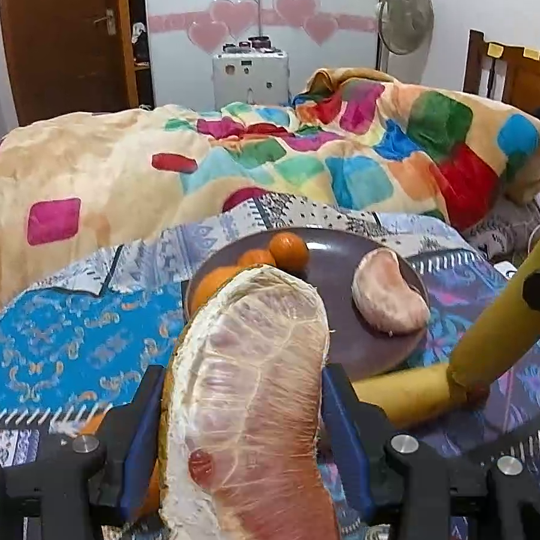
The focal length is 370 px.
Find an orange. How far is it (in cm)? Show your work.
Location: (290, 252)
Edges: (279, 232), (299, 271)
Size in the image = √((299 − 279)² + (271 − 232)²) = 44 px
Actual size ≈ 3.9 cm
Depth = focal length × actual size ÷ size in the image = 370 × 3.9 ÷ 44 = 32.8 cm
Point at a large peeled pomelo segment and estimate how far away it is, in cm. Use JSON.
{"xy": [246, 506], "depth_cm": 8.5}
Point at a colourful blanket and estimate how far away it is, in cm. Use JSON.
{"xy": [66, 186], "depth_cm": 55.0}
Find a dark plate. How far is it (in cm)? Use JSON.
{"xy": [366, 352], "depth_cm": 24.8}
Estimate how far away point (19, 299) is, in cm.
38.1
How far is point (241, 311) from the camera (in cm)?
11.9
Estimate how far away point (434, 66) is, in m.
1.521
